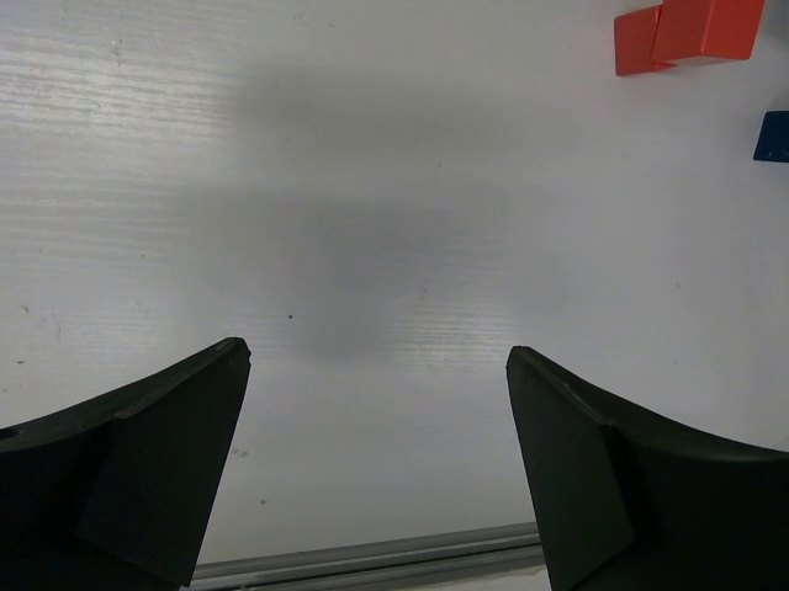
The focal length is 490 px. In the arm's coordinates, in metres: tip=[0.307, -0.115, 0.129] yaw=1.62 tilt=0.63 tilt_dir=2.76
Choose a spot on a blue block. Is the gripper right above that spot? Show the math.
Blue block: pixel (773, 140)
Spot straight below the gripper: (319, 264)
Error right in the image: about 0.286 m
Error up in the image: about 0.065 m
Image right, in the arm's axes = (cos(yaw), sin(yaw)) = (cos(1.62), sin(1.62)) = (-0.049, 0.999)
Image up, in the arm's axes = (-sin(yaw), cos(yaw)) = (-0.999, -0.049)
Move = error right * image right + error up * image up = 0.286 * (-0.049, 0.999) + 0.065 * (-0.999, -0.049) = (-0.079, 0.283) m
Target = tip + move = (0.307, -0.115) + (-0.079, 0.283) = (0.228, 0.168) m
Length of the move = sqrt((-0.079)^2 + 0.283^2) = 0.294 m
Lined up (within 0.02 m)? 0.294 >= 0.02, so no
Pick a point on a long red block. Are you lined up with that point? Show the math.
Long red block: pixel (699, 31)
Spot straight below the gripper: (319, 264)
Error right in the image: about 0.167 m
Error up in the image: about 0.111 m
Image right, in the arm's axes = (cos(yaw), sin(yaw)) = (cos(1.62), sin(1.62)) = (-0.049, 0.999)
Image up, in the arm's axes = (-sin(yaw), cos(yaw)) = (-0.999, -0.049)
Move = error right * image right + error up * image up = 0.167 * (-0.049, 0.999) + 0.111 * (-0.999, -0.049) = (-0.119, 0.161) m
Target = tip + move = (0.307, -0.115) + (-0.119, 0.161) = (0.188, 0.046) m
Length of the move = sqrt((-0.119)^2 + 0.161^2) = 0.200 m
Lined up (within 0.02 m)? 0.200 >= 0.02, so no
